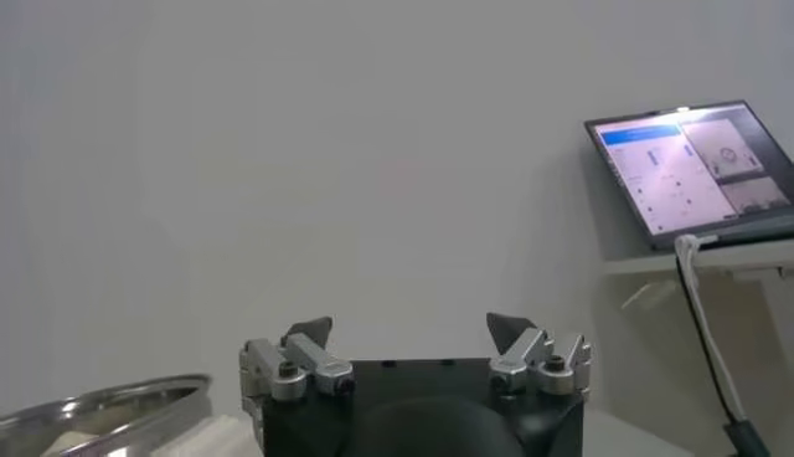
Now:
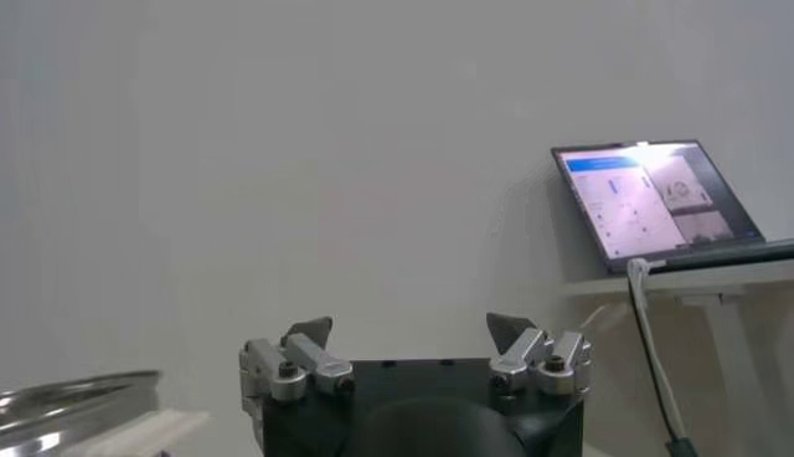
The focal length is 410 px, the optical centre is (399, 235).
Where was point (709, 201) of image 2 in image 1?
[759, 167]
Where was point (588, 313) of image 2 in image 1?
[631, 292]
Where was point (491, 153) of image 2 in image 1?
[522, 131]
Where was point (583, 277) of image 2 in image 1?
[624, 255]
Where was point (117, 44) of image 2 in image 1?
[139, 48]
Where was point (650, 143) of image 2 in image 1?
[691, 108]
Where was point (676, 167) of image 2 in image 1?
[722, 131]
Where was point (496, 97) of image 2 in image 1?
[524, 72]
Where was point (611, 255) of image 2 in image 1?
[653, 230]
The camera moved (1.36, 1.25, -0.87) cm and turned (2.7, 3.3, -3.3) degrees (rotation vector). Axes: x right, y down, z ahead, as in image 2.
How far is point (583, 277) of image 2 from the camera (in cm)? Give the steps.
Same point in image 1: (624, 255)
Lens distortion: small
Without the rotation = (624, 255) rotated by (-2.7, -3.3, 3.3) degrees = (593, 286)
Shift in x = 593 - 583 = 10 px
Pixels from centre = 593 - 399 = 194 px
Depth = (focal length * move right - pixels from centre * move ahead) / shift = (410 * 1.36 - 194 * (-0.87)) / 10 = (557.6 - (-168.78)) / 10 = 726.38 / 10 = 72.6 cm
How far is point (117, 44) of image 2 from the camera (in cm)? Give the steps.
Same point in image 1: (139, 48)
Lens distortion: small
Without the rotation = (139, 48) rotated by (-2.7, -3.3, 3.3) degrees = (122, 49)
Shift in x = 122 - 117 = 5 px, too small to triangulate
Depth by eye ≈ 60.5 cm
